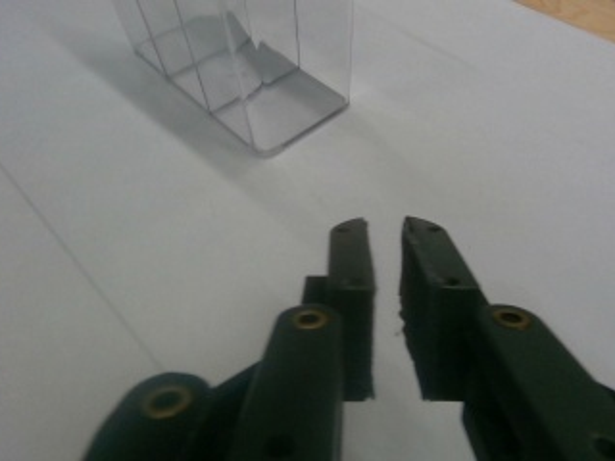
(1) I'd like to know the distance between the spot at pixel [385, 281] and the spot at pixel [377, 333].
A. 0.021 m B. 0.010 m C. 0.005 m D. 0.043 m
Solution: A
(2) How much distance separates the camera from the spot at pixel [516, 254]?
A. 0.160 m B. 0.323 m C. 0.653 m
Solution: A
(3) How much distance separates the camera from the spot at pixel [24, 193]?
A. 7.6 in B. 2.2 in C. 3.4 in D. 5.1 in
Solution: A
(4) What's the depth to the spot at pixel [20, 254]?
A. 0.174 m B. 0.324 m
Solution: A
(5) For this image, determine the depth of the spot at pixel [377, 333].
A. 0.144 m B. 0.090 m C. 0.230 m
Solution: A
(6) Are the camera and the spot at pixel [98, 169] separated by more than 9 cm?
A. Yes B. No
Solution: A
